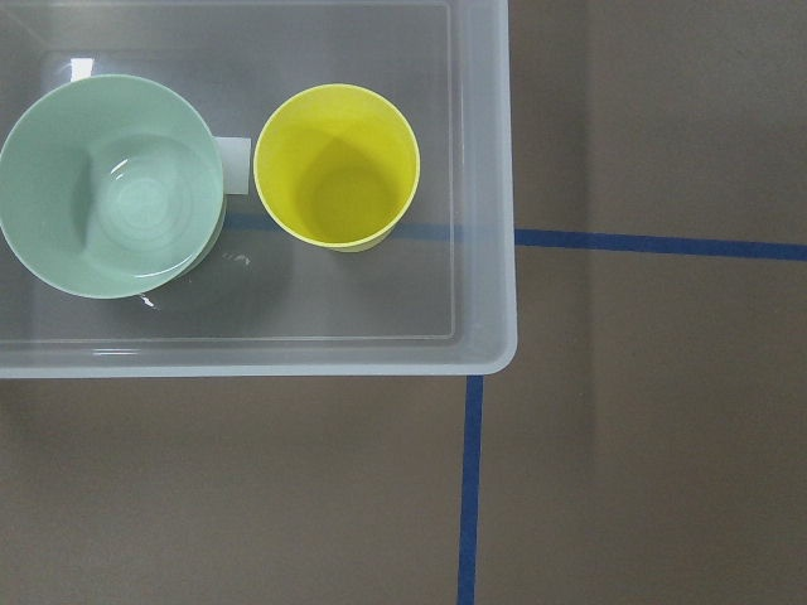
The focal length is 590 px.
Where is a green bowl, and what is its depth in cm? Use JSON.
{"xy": [114, 175], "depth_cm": 34.9}
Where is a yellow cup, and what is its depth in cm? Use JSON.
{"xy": [337, 156], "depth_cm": 33.7}
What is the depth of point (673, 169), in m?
0.359
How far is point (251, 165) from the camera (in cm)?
35.7
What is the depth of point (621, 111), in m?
0.361
